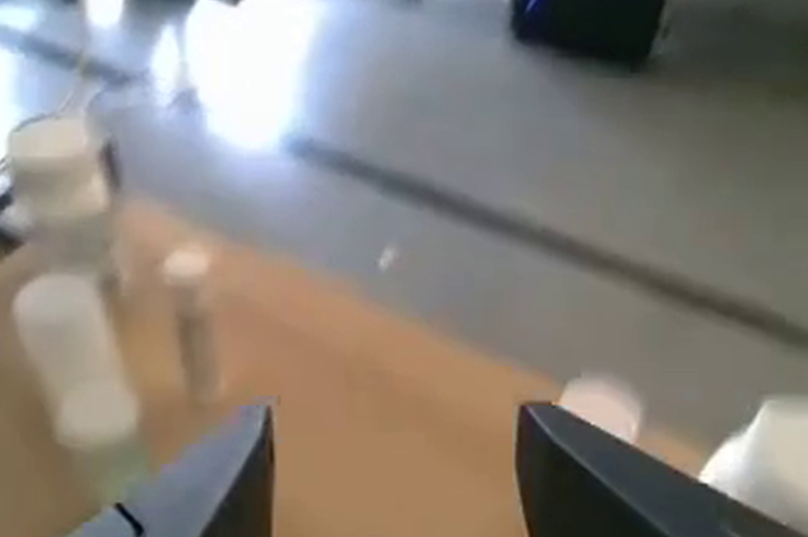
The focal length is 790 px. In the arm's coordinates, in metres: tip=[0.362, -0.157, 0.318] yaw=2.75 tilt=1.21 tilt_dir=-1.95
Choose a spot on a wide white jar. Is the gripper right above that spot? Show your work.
Wide white jar: pixel (806, 467)
Going straight down, the gripper lands: below the image
Offset right in the image ≈ 0.120 m
Offset up in the image ≈ 0.066 m
Image right, in the arm's axes = (cos(yaw), sin(yaw)) = (cos(2.75), sin(2.75)) = (-0.924, 0.382)
Image up, in the arm's axes = (-sin(yaw), cos(yaw)) = (-0.382, -0.924)
Move = offset right × image right + offset up × image up = 0.120 × (-0.924, 0.382) + 0.066 × (-0.382, -0.924) = (-0.136, -0.015) m
Target = tip + move = (0.362, -0.157) + (-0.136, -0.015) = (0.226, -0.172) m
Length of the move = √((-0.136)² + (-0.015)²) = 0.137 m
Lined up (within 0.02 m)? 0.137 ≥ 0.02, so no
